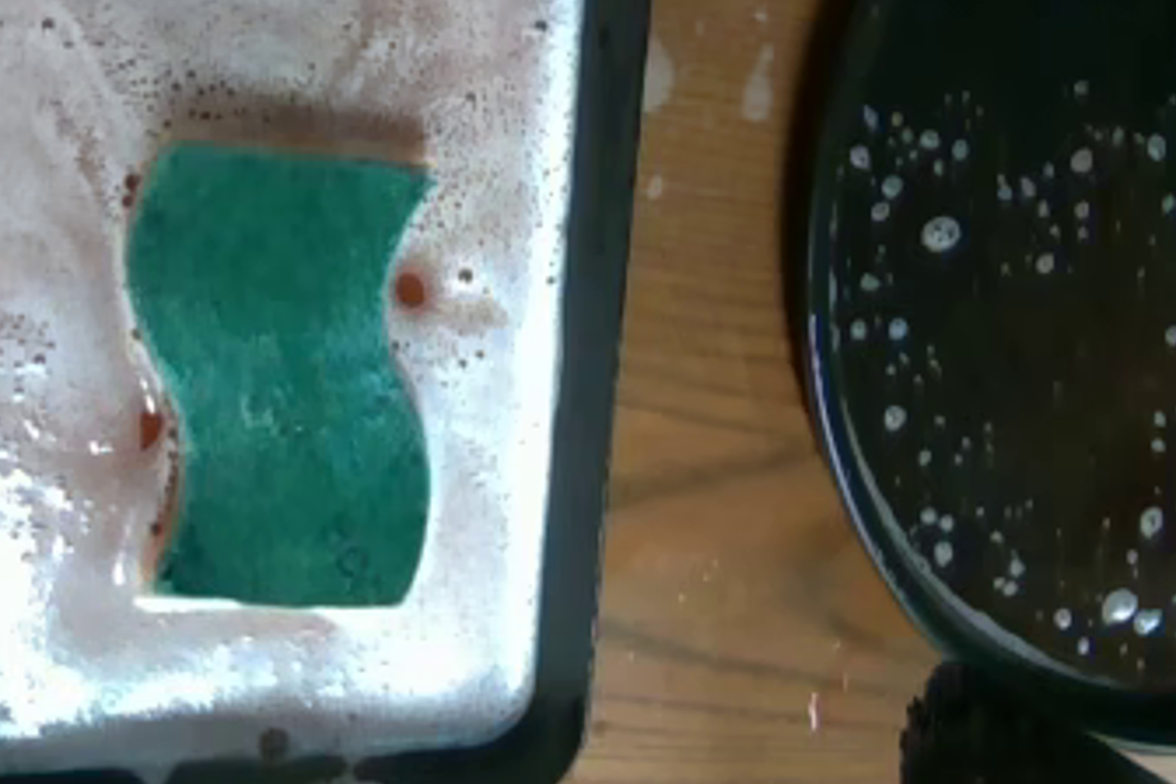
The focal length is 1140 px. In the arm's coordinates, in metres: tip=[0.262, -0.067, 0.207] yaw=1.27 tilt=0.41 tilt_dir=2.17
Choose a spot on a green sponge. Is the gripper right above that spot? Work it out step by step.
Green sponge: pixel (264, 243)
Going straight down, the gripper lands at: (242, 350)
Error right in the picture ~ 0.006 m
Error up in the picture ~ 0.026 m
Picture right, in the arm's axes = (cos(yaw), sin(yaw)) = (cos(1.27), sin(1.27)) = (0.296, 0.955)
Picture up, in the arm's axes = (-sin(yaw), cos(yaw)) = (-0.955, 0.296)
Move = error right * picture right + error up * picture up = 0.006 * (0.296, 0.955) + 0.026 * (-0.955, 0.296) = (-0.023, 0.013) m
New position = tip + move = (0.262, -0.067) + (-0.023, 0.013) = (0.239, -0.054) m
Length of the move = sqrt((-0.023)**2 + 0.013**2) = 0.026 m
Lined up (within 0.02 m)? 0.026 >= 0.02, so no
